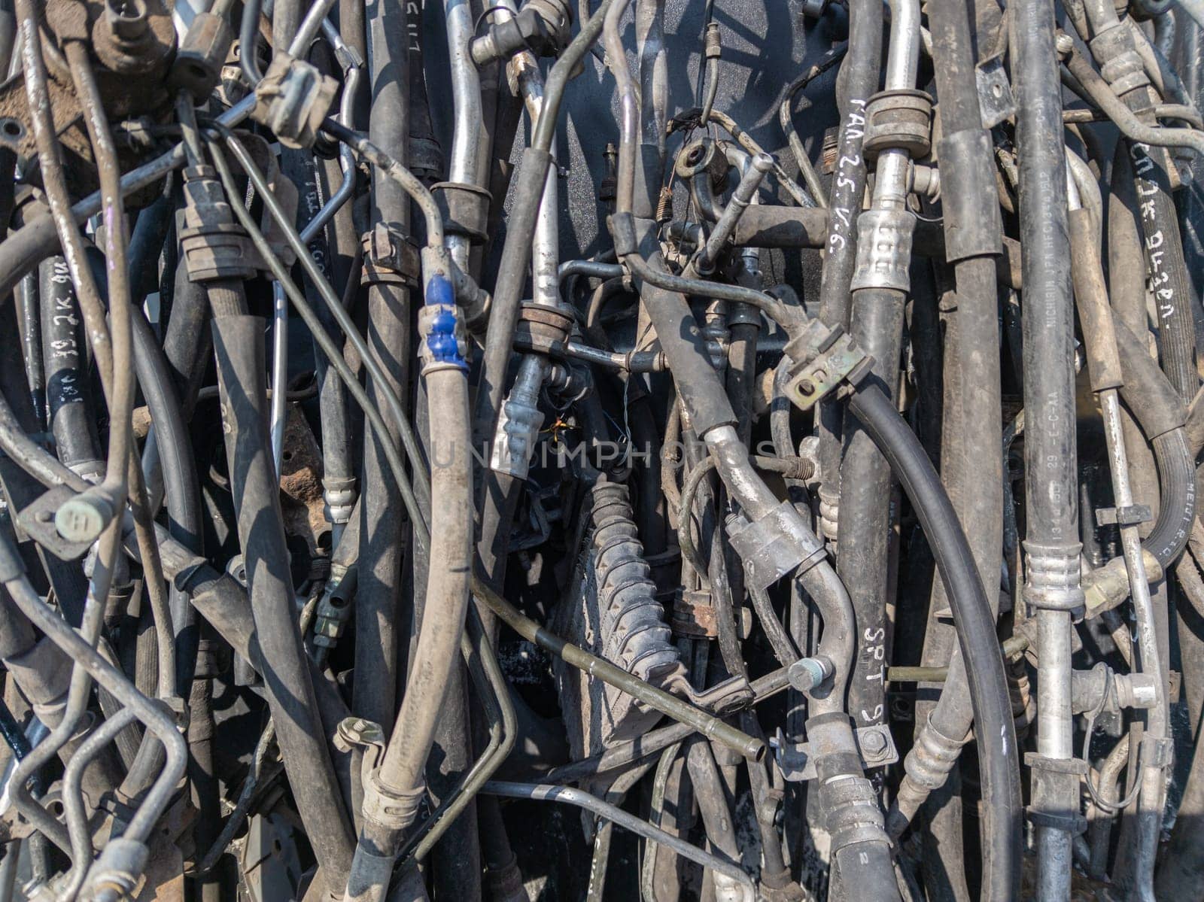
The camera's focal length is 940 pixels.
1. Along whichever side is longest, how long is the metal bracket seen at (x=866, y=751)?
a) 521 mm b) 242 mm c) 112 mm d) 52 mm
d)
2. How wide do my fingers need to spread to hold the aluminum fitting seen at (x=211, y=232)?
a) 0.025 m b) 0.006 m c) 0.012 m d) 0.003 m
a)
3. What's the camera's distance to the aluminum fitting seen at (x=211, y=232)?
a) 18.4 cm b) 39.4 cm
b)
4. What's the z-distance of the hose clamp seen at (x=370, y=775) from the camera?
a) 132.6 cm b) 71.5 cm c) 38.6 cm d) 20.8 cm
c)
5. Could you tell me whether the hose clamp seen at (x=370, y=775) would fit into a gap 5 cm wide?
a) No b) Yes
b)
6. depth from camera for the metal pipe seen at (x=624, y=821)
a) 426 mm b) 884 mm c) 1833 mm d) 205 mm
a)
